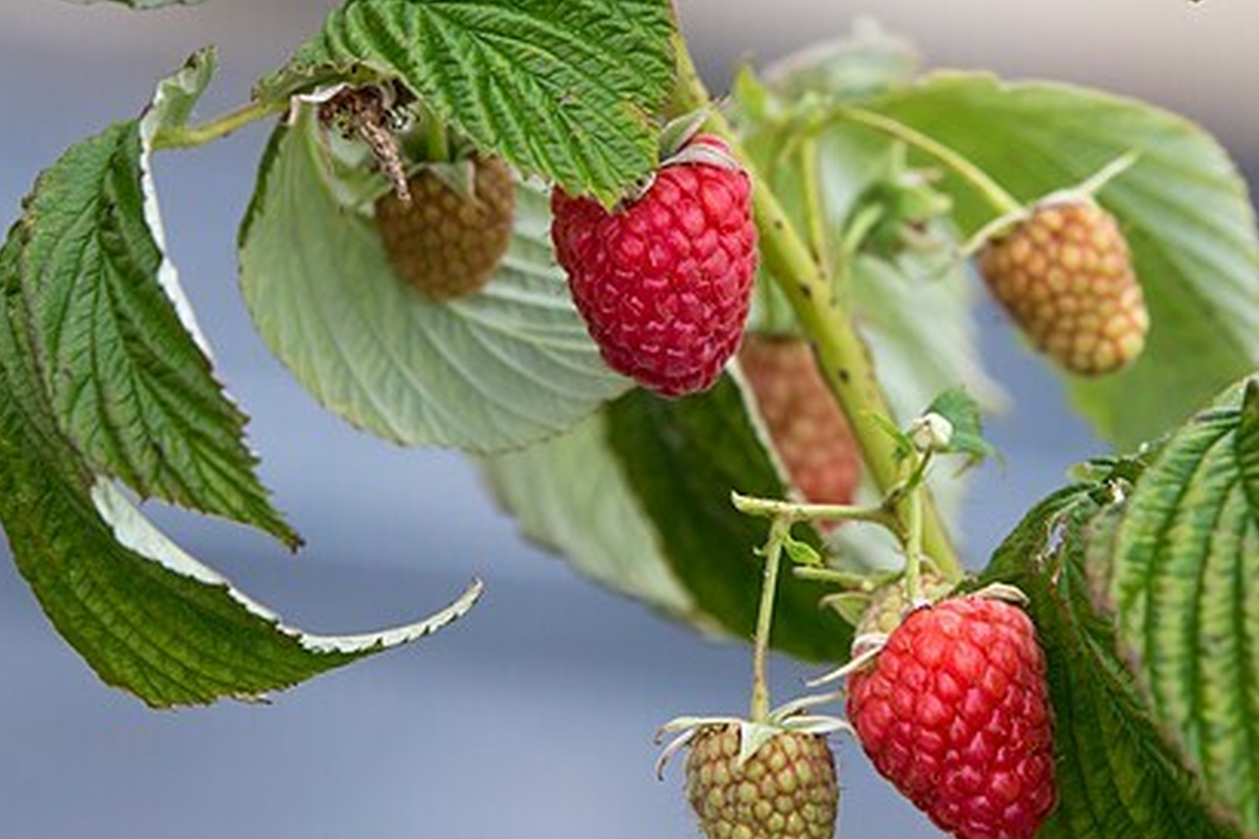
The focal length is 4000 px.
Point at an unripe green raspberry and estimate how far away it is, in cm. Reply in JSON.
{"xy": [764, 803], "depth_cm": 34.4}
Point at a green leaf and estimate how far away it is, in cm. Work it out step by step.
Position in the image: (117, 433)
Opposite edges: (50, 169), (203, 702)
Span in pixels = sqrt((203 - 50)^2 + (702 - 169)^2) = 555 px
Real span: about 4.8 cm
Depth = focal length * real span / span in pixels = 4000 * 4.8 / 555 = 34.6 cm
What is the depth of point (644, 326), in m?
0.34
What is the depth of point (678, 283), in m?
0.34
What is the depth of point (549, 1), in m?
0.34
